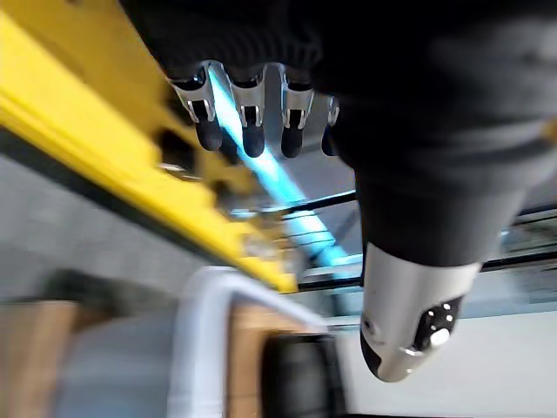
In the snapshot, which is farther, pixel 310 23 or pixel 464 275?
pixel 464 275

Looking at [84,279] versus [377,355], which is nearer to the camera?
[377,355]

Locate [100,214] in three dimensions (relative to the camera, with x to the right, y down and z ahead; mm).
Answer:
(-440, -3, 623)

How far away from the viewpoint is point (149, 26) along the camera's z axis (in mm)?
68

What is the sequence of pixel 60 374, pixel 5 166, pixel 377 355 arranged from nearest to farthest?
1. pixel 377 355
2. pixel 60 374
3. pixel 5 166

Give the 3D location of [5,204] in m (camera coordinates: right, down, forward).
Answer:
(-0.504, -0.021, 0.467)

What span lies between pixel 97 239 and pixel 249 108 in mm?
630

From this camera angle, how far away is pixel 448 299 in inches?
3.22

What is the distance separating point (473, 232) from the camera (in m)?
0.066

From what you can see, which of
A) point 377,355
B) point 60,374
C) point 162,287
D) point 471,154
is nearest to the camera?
point 471,154

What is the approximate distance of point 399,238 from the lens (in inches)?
2.89

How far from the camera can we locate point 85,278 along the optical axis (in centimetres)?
56.2

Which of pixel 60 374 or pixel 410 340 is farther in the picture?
pixel 60 374

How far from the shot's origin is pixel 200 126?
14.8 cm

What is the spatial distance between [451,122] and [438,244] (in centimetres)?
3.3

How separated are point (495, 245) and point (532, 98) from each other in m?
0.041

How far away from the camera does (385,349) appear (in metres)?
0.110

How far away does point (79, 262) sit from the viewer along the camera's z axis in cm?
55.8

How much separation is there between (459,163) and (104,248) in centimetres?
72.7

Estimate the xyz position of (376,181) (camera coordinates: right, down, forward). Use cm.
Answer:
(2.3, -0.9, 6.7)

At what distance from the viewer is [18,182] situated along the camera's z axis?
0.492 meters

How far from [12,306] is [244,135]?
55.9cm

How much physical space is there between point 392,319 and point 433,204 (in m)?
0.051
